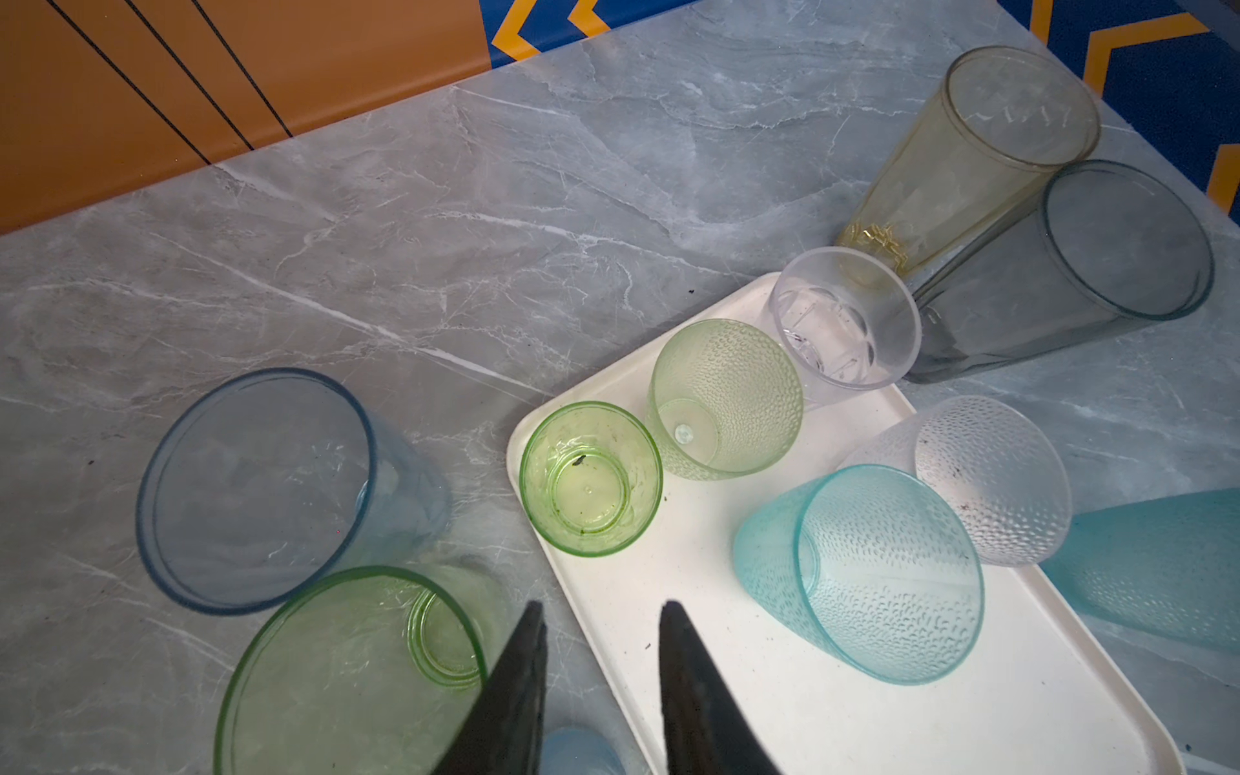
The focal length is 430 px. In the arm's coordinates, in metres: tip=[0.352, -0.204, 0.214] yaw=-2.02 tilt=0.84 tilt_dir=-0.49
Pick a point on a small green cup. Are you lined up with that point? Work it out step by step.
Small green cup: pixel (591, 466)
Where the gripper would land if lowered straight down: (587, 586)
Offset right in the picture ~ 0.003 m
Offset up in the picture ~ 0.070 m
Picture right, in the arm's axes = (cos(yaw), sin(yaw)) = (cos(-2.02), sin(-2.02)) = (-0.434, -0.901)
Picture up, in the arm's axes = (-sin(yaw), cos(yaw)) = (0.901, -0.434)
Move = offset right * picture right + offset up * picture up = 0.003 * (-0.434, -0.901) + 0.070 * (0.901, -0.434) = (0.062, -0.033) m
New position = tip + move = (0.352, -0.204) + (0.062, -0.033) = (0.414, -0.237) m
Distance to move = sqrt(0.062**2 + (-0.033)**2) = 0.070 m
Lined up (within 0.02 m)? 0.070 >= 0.02, so no
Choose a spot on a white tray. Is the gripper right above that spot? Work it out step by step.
White tray: pixel (1040, 706)
Where the gripper would land if lowered straight down: (587, 586)
Offset right in the picture ~ 0.281 m
Offset up in the picture ~ -0.067 m
Picture right, in the arm's axes = (cos(yaw), sin(yaw)) = (cos(-2.02), sin(-2.02)) = (-0.434, -0.901)
Picture up, in the arm's axes = (-sin(yaw), cos(yaw)) = (0.901, -0.434)
Move = offset right * picture right + offset up * picture up = 0.281 * (-0.434, -0.901) + (-0.067) * (0.901, -0.434) = (-0.182, -0.224) m
New position = tip + move = (0.352, -0.204) + (-0.182, -0.224) = (0.170, -0.428) m
Distance to move = sqrt((-0.182)**2 + (-0.224)**2) = 0.289 m
Lined up (within 0.02 m)? 0.289 >= 0.02, so no
